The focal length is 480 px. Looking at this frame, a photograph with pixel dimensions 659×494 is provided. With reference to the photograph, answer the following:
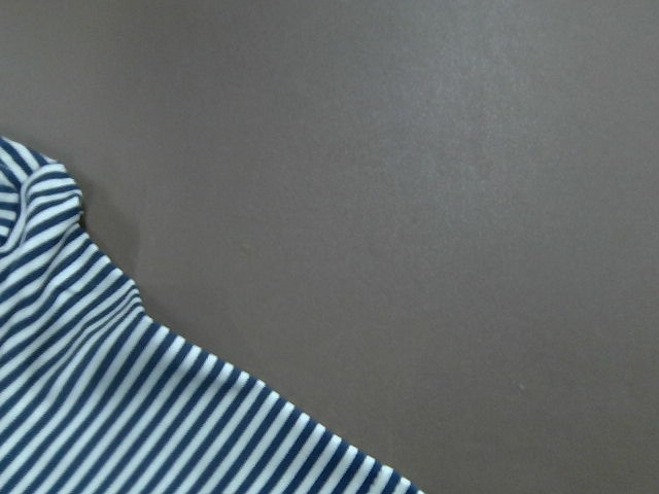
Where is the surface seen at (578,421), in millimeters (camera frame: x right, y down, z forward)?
(80, 57, 153)

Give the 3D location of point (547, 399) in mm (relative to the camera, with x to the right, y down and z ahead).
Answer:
(71, 50, 155)

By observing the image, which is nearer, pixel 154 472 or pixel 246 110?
pixel 154 472

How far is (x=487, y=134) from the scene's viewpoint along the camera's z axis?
0.555 ft

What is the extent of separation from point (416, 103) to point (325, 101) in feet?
0.108

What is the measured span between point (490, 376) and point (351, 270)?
5.8 cm

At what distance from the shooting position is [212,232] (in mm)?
169

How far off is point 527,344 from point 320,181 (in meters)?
0.089

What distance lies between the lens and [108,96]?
0.177m

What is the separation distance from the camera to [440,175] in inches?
6.62

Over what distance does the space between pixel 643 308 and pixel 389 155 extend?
99mm

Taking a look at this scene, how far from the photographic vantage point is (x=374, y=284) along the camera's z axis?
164 mm

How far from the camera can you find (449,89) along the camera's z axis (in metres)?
0.172

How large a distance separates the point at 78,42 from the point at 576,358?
211 millimetres

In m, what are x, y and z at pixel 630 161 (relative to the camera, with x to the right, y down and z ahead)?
(0.104, -0.029, 0.165)

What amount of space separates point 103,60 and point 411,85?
4.54 inches

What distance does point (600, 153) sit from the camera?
16.6 centimetres

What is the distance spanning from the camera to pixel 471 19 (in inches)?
6.89

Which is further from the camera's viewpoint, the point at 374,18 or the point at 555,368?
the point at 374,18

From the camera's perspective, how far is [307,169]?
0.560 ft

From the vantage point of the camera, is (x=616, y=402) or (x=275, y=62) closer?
(x=616, y=402)
